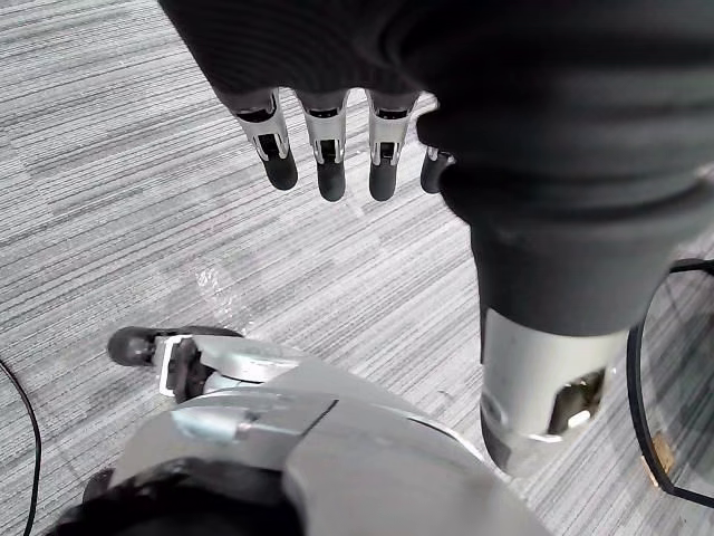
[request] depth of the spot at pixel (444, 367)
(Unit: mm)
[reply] 697 millimeters
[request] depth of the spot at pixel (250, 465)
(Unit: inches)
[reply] 5.6 inches
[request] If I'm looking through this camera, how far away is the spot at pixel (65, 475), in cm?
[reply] 46.5 centimeters
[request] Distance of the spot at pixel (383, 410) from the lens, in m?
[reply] 0.182 meters
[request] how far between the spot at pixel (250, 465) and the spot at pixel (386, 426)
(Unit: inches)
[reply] 2.5 inches
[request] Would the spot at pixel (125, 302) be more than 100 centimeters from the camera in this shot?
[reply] No
